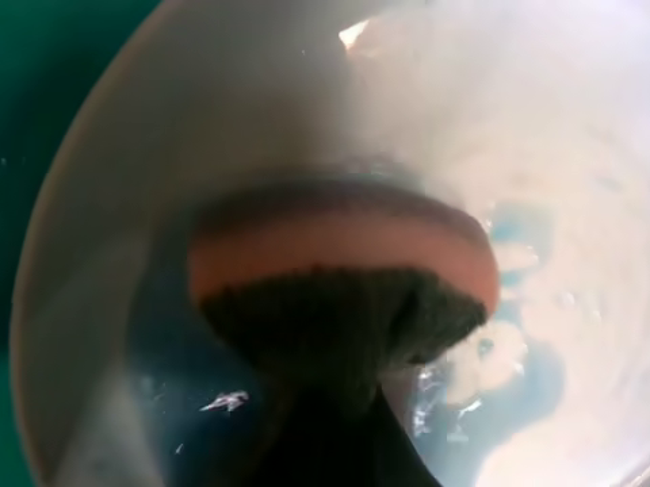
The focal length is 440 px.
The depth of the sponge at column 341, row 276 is 0.079 meters.
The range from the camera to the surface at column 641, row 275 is 0.098 meters.
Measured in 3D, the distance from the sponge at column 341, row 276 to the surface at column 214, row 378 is 0.035 meters.
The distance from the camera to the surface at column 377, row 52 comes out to 0.072 meters.
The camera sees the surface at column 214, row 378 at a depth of 0.090 meters.
